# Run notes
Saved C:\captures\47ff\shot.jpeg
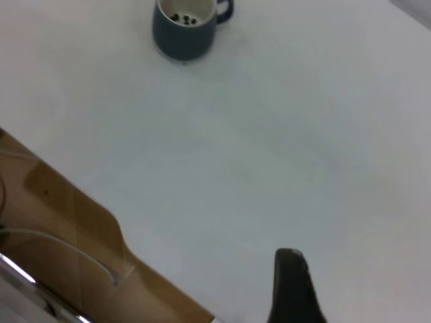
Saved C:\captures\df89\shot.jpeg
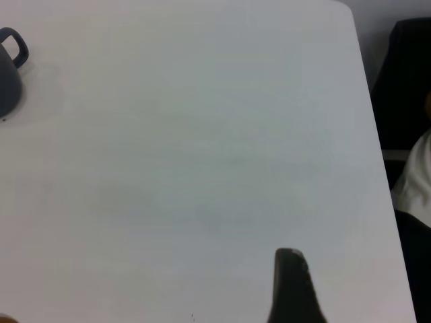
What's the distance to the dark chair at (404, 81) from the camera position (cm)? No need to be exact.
92
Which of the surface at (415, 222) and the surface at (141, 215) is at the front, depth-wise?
surface at (141, 215)
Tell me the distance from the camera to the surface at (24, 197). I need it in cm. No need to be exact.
49
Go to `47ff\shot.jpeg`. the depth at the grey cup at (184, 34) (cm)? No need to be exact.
55
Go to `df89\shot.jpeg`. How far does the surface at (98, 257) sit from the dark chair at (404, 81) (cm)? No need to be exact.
78
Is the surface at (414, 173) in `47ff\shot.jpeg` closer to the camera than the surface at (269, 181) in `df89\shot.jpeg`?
No.
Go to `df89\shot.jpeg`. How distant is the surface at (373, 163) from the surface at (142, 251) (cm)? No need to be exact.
33
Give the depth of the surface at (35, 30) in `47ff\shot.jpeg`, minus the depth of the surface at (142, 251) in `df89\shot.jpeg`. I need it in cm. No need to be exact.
14
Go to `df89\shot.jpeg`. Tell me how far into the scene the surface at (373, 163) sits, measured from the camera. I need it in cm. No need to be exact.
56
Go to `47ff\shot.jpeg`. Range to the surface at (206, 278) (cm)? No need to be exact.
54
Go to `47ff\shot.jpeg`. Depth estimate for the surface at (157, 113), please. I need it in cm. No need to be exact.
59
